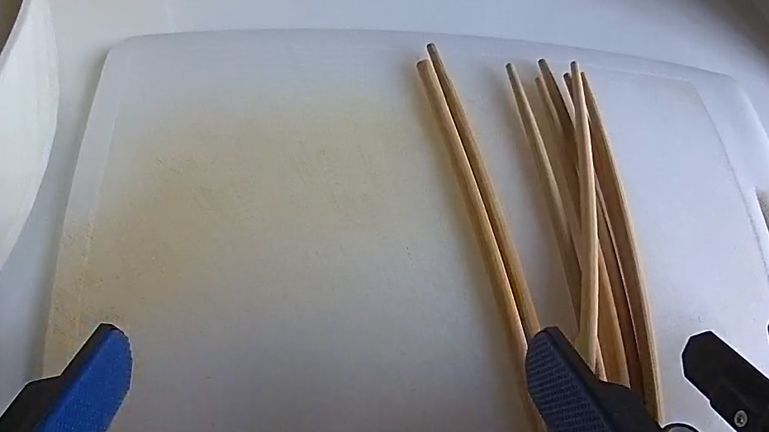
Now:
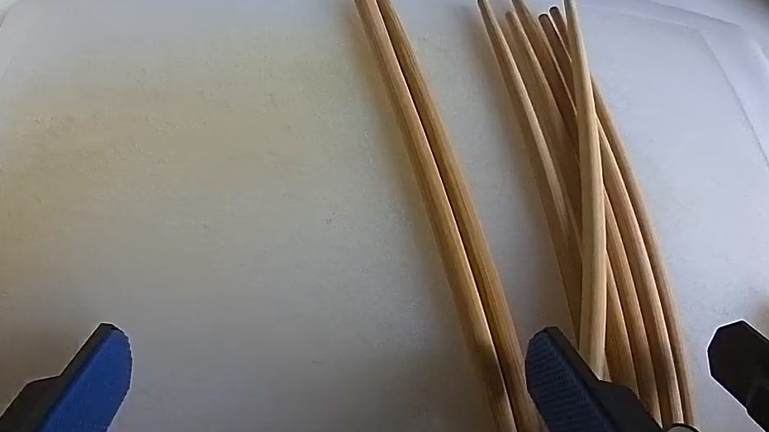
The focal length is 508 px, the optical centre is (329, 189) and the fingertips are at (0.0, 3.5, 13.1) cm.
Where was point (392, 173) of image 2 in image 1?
[450, 215]
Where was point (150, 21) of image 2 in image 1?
[249, 76]
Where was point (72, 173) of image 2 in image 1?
[198, 207]
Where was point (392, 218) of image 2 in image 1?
[452, 248]
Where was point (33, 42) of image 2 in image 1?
[140, 87]
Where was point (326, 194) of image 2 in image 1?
[404, 230]
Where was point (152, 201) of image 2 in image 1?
[270, 234]
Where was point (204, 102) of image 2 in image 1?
[305, 151]
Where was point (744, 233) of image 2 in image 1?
[718, 258]
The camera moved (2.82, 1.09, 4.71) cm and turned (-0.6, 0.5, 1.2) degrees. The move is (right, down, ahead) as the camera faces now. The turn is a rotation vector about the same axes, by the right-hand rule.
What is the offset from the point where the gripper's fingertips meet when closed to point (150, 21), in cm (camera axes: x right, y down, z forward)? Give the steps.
Match in image 1: (249, 76)
Lens distortion: too large to triangulate
Estimated depth ~ 17.7 cm
Right of the camera ~ -6.8 cm
Down from the camera ~ -6.4 cm
From the fingertips = (right, down, depth) - fingertips = (-6.8, -6.4, 17.7) - (0.0, 3.5, 13.1) = (-6.8, -9.9, 4.6) cm
Between the fingers? no
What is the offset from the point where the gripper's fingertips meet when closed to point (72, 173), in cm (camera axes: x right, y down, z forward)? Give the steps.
Match in image 1: (198, 207)
Lens distortion: too large to triangulate
Estimated depth ~ 14.5 cm
Right of the camera ~ -8.1 cm
Down from the camera ~ -0.5 cm
From the fingertips = (right, down, depth) - fingertips = (-8.1, -0.5, 14.5) - (0.0, 3.5, 13.1) = (-8.1, -4.0, 1.4) cm
Between the fingers? no
